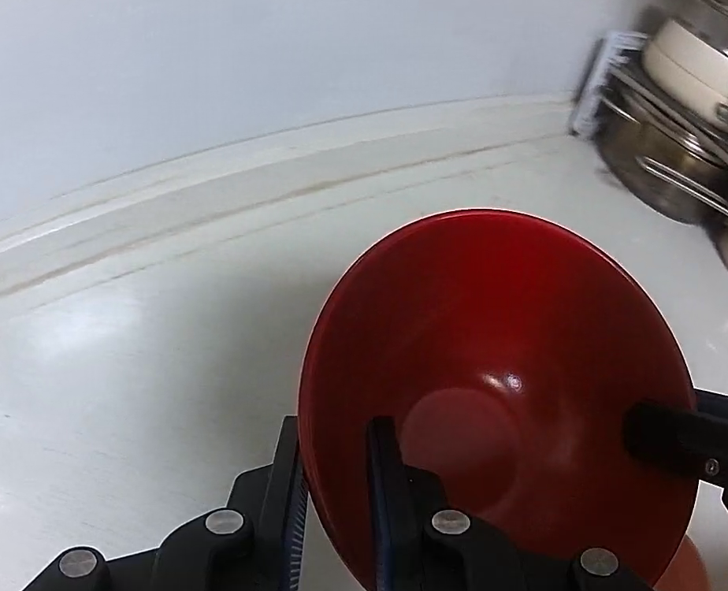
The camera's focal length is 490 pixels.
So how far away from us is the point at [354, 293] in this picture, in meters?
0.121

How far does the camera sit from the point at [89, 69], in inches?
9.8

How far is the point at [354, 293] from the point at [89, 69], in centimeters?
25.9

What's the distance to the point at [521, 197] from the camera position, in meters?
0.465

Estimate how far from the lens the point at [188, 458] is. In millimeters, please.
262

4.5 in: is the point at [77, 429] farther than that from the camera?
Yes.

